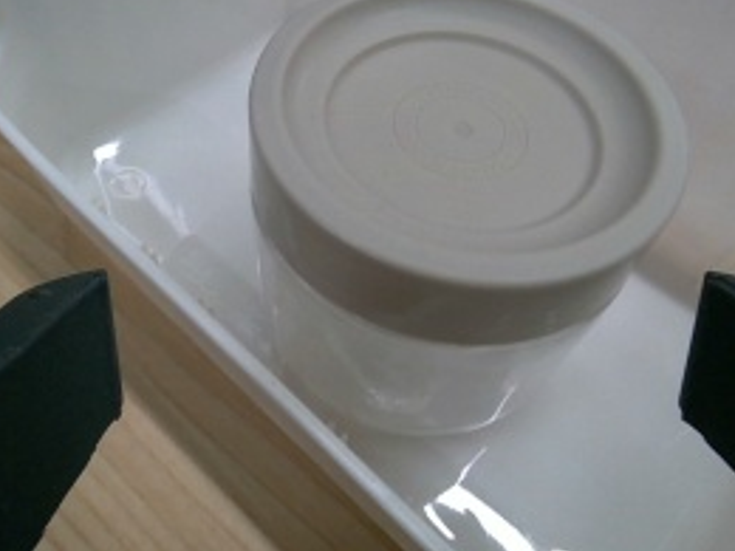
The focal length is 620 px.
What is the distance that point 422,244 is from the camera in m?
0.094

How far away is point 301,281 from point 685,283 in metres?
0.142

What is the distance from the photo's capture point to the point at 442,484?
163 millimetres

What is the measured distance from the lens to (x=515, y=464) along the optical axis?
0.167 m

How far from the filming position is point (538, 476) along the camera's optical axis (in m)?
0.166

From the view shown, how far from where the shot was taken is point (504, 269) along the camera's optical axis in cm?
9.3

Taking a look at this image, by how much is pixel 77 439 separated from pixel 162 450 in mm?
90

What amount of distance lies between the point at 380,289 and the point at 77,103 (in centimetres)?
15.0

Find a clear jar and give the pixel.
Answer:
(411, 357)

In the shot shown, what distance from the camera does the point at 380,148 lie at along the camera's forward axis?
112mm

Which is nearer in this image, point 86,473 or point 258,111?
point 258,111

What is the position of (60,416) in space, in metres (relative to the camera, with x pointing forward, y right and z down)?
(0.074, -0.037, 0.017)

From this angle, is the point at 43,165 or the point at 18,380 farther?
the point at 43,165

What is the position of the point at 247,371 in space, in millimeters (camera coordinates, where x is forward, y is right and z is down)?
(122, -24, 19)

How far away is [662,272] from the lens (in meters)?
0.200

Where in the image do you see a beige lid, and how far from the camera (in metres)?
(467, 134), 0.116 metres

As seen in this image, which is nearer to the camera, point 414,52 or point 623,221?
point 623,221

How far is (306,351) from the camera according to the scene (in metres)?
0.146

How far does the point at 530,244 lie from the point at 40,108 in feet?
0.521
